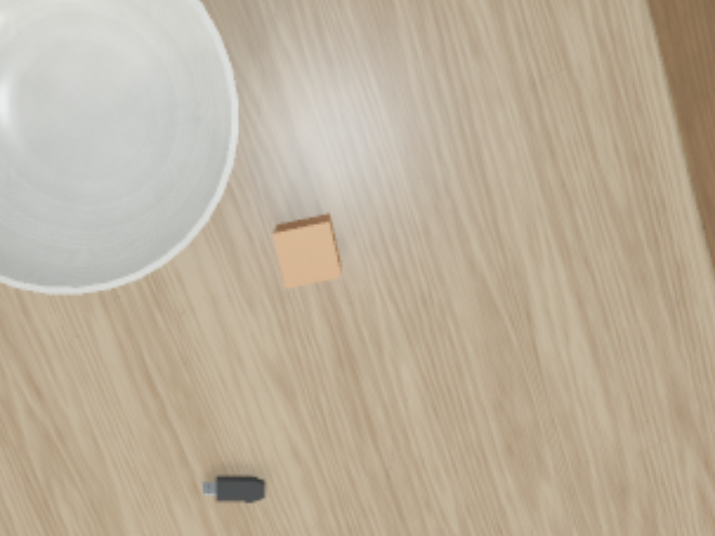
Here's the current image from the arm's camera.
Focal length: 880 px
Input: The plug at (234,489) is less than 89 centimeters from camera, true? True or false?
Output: True.
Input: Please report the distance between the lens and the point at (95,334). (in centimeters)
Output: Maybe 45.6 centimeters.
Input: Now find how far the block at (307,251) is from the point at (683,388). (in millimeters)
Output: Straight line: 214 millimeters.
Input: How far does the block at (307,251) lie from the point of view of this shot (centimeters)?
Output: 42.1 centimeters.
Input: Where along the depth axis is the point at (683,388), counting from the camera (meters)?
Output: 0.467 meters, roughly.
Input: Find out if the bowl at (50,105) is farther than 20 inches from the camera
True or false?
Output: False.
